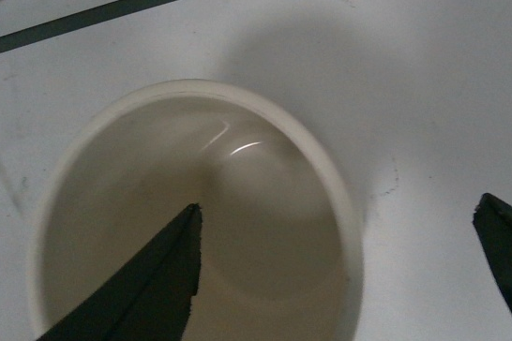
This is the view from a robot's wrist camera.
[request] Lateral offset, tool tip to the cup seen at column 269, row 262?
[reply] Left: 0.7 in.
[request] After going 4 in forward, am I still short of the cup seen at column 269, row 262?
[reply] No.
[request] In the wrist camera's image, what's the vertical gap between the cup seen at column 269, row 262 and the gripper's pointing direction?
[reply] Down: 2.8 in.
